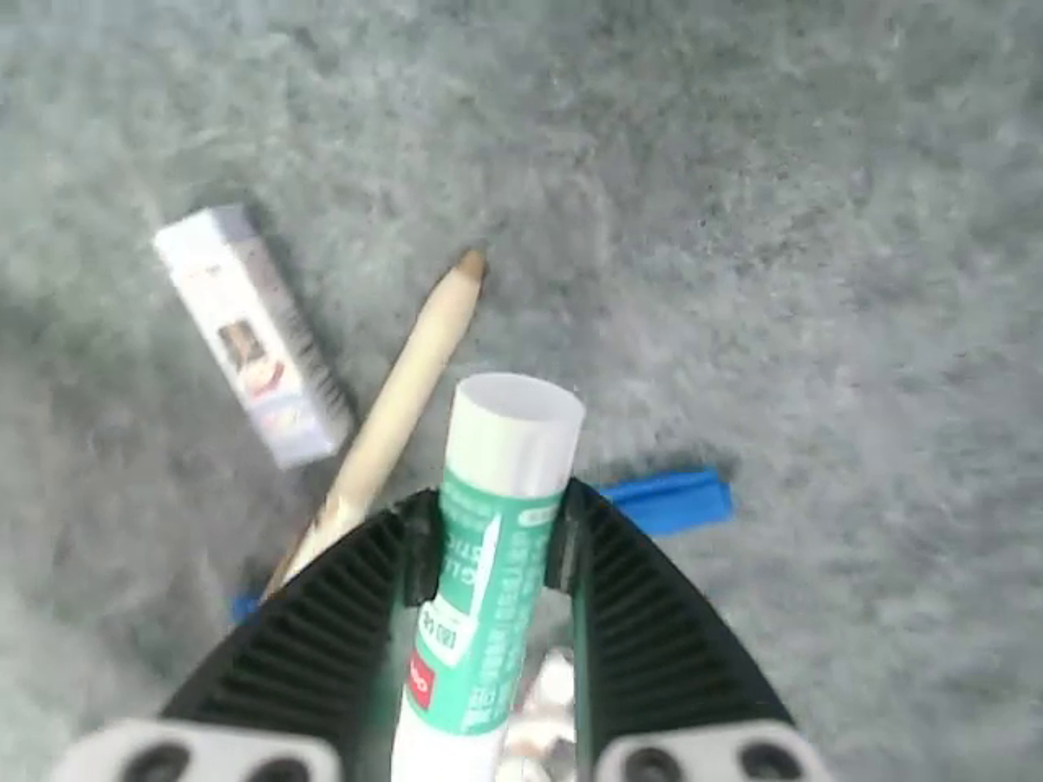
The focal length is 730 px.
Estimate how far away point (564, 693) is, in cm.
20.1
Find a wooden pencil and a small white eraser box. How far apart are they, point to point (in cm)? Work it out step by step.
Wooden pencil: pixel (400, 409), depth ≈ 18.1 cm
Small white eraser box: pixel (253, 334), depth ≈ 17.0 cm
Offset across the image ≈ 3.6 cm
Depth offset = 18.1 − 17.0 = 1.1 cm
Total distance = √(offset across the image² + depth offset²) = √(3.6² + 1.1²) = 3.8 cm
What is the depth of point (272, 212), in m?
0.174
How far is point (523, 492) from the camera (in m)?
0.122
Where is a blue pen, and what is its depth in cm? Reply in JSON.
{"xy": [660, 504], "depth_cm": 18.2}
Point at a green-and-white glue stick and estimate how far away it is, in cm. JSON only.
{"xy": [491, 556], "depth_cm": 12.4}
